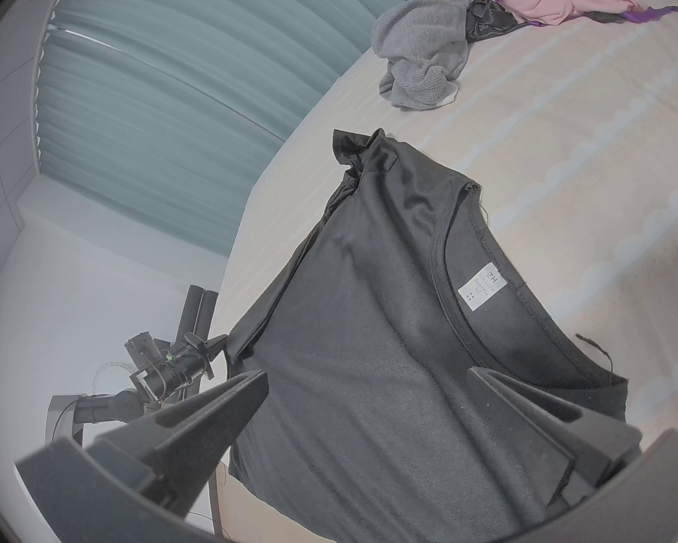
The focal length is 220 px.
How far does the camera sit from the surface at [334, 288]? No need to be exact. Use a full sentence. In camera coordinates, the surface at [334, 288] has a depth of 10 in.
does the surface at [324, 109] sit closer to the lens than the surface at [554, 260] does Nope
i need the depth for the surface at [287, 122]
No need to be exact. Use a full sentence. The estimated depth of the surface at [287, 122] from the camera is 52 in.
